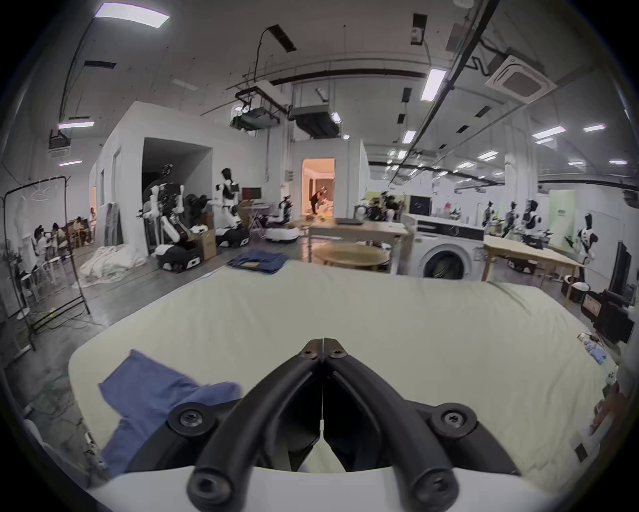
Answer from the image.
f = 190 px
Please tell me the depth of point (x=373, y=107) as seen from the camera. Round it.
Approximately 606 centimetres
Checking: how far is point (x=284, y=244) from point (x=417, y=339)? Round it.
Approximately 345 centimetres
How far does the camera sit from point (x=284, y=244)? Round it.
Approximately 373 centimetres
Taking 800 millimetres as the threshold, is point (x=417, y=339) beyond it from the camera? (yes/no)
No
